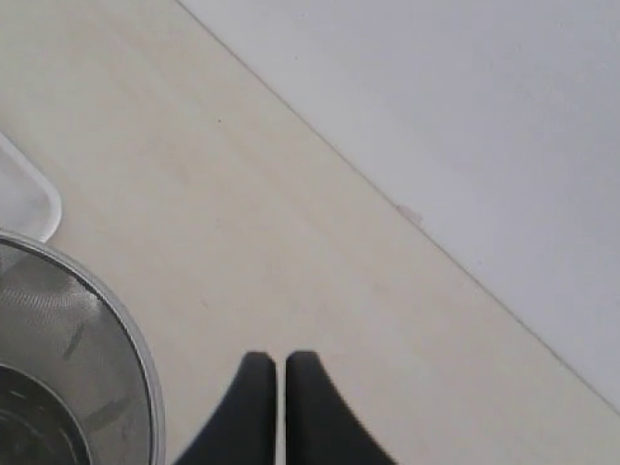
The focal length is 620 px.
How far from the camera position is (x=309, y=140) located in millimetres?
463

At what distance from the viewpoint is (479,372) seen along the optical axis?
1.301 ft

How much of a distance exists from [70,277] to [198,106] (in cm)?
19.5

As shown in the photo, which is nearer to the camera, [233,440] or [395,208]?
[233,440]

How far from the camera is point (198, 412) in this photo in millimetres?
351

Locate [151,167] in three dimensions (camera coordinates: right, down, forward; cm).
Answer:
(-10.9, -4.5, 42.6)

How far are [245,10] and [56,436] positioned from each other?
313mm

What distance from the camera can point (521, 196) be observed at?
1.196ft

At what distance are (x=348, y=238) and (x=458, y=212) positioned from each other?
0.241ft

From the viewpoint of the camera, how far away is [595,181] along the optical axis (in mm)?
325

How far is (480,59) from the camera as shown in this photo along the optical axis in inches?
13.13

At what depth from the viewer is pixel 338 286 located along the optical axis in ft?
1.34

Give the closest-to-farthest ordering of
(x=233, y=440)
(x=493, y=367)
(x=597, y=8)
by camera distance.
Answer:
(x=233, y=440) < (x=597, y=8) < (x=493, y=367)

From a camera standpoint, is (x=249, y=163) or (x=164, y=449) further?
(x=249, y=163)

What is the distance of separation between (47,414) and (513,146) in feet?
0.90

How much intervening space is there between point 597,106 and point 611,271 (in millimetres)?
98

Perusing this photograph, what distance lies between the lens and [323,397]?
0.09 meters

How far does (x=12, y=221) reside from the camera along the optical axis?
0.39 meters

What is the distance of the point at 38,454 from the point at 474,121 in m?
0.28

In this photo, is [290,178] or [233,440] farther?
[290,178]

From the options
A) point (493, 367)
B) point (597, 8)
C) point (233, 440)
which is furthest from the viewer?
point (493, 367)

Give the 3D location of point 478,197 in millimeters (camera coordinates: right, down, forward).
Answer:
(103, -22, 390)

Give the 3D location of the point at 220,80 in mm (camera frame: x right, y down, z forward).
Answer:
(-68, -116, 476)
